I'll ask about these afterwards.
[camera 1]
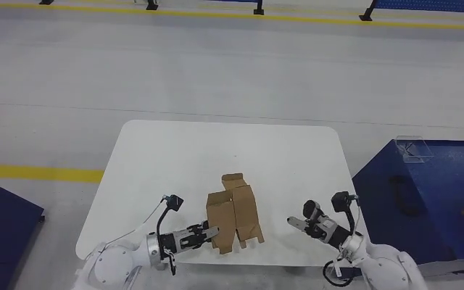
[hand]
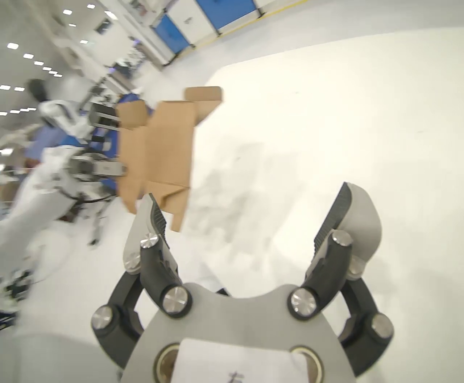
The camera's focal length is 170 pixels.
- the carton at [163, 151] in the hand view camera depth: 25 cm
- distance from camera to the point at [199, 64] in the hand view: 350 cm
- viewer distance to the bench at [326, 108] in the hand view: 34 cm
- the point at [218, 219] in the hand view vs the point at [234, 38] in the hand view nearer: the point at [218, 219] in the hand view
